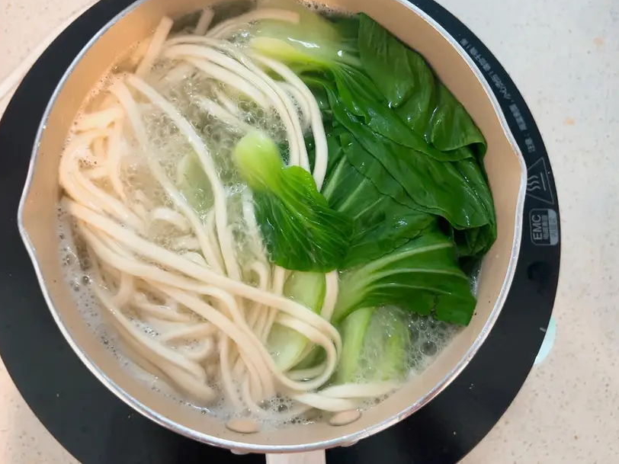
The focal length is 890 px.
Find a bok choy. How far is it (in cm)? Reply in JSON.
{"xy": [382, 173], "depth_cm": 33.2}
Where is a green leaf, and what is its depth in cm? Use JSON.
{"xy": [415, 176], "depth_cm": 33.2}
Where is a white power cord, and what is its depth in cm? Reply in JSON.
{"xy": [10, 78], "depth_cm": 36.7}
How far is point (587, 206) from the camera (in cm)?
36.7
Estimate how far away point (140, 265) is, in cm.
32.5
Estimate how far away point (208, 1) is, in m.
0.349
